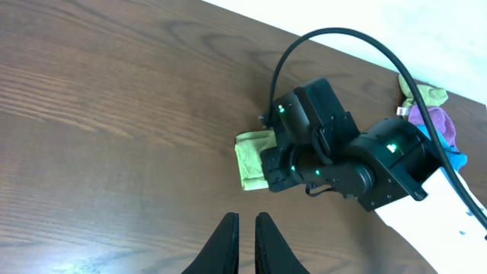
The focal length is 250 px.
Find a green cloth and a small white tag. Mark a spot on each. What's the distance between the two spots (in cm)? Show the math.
Green cloth: pixel (253, 141), depth ≈ 50.0 cm
Small white tag: pixel (403, 110), depth ≈ 67.6 cm
Offset across the image ≈ 42.9 cm
Depth offset = 67.6 − 50.0 = 17.6 cm
Total distance = √(offset across the image² + depth offset²) = √(42.9² + 17.6²) = 46.4 cm
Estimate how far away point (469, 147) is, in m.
0.779
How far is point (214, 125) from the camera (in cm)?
50.4
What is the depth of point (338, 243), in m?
0.531
